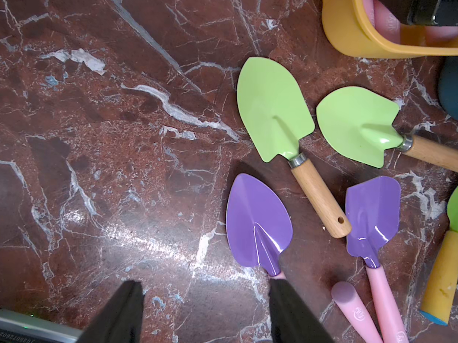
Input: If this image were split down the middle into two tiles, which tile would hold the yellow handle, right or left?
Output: right
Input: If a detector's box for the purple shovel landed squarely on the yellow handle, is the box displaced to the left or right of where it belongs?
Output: right
